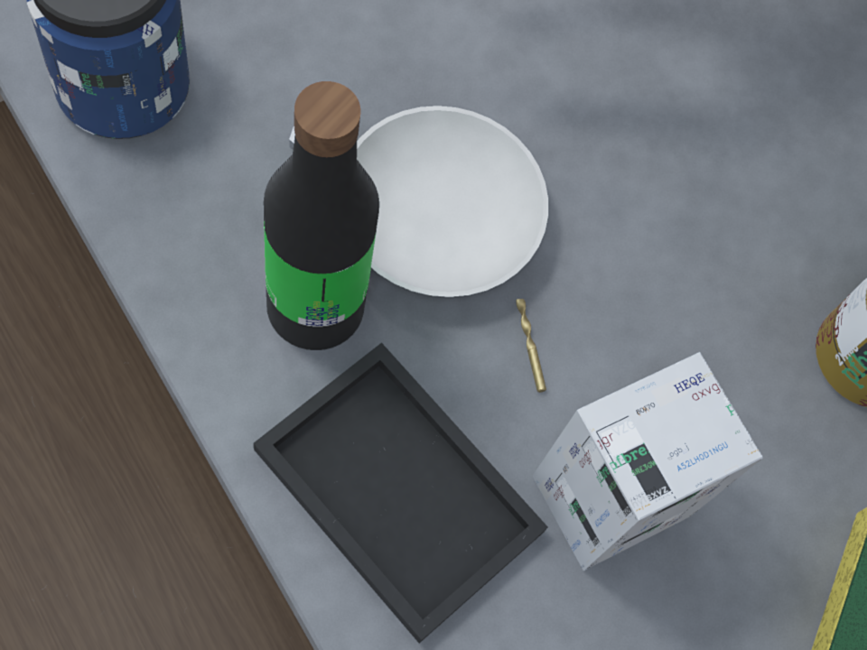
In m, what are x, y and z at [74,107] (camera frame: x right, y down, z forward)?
(-0.220, -0.133, 0.803)

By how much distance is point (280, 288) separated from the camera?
725mm

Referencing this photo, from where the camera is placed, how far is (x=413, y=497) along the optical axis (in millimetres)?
763

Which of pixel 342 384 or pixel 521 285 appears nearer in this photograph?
pixel 342 384

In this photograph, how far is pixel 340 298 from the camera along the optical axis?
725mm

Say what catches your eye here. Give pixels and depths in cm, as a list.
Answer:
- tray [399, 490]: 76.4 cm
- bottle [320, 224]: 64.9 cm

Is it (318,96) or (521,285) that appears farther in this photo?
(521,285)

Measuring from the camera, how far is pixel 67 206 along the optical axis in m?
0.82

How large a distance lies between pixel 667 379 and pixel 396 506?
0.606 feet

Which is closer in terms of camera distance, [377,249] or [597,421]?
[597,421]

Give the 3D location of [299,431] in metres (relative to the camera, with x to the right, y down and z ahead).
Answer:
(-0.079, 0.063, 0.770)

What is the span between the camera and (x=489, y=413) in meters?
0.79

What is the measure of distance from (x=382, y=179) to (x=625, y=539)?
11.00 inches

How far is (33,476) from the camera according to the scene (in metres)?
1.53

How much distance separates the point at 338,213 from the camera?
25.43 inches

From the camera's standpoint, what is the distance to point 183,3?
0.87 metres

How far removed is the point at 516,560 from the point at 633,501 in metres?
0.14

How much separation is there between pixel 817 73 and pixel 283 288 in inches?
16.73
